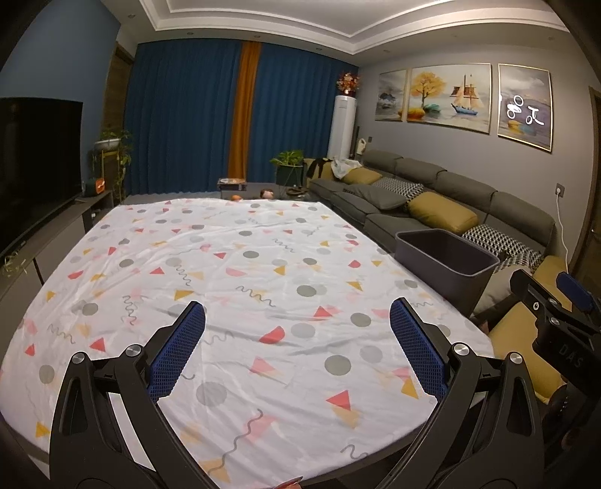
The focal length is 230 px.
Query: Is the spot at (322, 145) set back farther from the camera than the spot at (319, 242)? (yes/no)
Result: Yes
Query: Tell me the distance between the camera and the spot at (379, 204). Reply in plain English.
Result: About 1.93 metres from the camera.
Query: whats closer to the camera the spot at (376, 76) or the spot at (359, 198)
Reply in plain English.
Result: The spot at (359, 198) sits closer.
